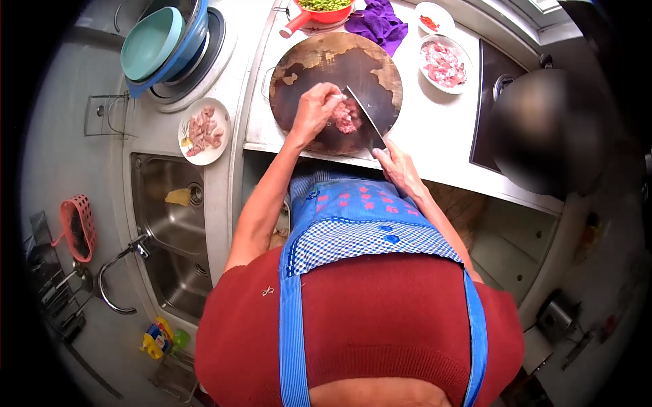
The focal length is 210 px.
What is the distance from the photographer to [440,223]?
36.7 cm

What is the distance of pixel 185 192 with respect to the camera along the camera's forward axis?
664mm

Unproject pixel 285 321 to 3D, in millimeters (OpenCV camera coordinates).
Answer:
(-49, 105, 157)

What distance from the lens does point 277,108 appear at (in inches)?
17.66

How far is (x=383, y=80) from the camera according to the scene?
17.30 inches

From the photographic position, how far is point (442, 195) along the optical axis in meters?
1.25

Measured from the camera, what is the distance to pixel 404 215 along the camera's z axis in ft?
0.99

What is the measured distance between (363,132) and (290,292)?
397 millimetres

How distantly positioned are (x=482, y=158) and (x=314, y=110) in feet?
1.70

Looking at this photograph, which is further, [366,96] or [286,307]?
[366,96]

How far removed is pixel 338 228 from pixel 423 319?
144 millimetres

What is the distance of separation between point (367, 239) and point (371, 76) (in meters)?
0.41

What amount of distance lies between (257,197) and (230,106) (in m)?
0.29

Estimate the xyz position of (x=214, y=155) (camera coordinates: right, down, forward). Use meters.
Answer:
(-0.321, -0.117, 0.450)

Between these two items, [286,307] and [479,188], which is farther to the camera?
[479,188]

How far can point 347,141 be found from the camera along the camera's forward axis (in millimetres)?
486

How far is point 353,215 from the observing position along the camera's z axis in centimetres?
28.3

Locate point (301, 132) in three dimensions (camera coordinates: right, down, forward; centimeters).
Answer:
(-6.3, -11.1, 32.0)

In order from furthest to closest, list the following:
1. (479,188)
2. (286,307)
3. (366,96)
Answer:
(479,188)
(366,96)
(286,307)

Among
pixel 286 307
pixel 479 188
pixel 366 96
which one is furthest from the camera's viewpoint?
pixel 479 188

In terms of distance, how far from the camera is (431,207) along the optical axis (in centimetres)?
37.5

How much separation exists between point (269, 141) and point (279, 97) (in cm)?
12.2
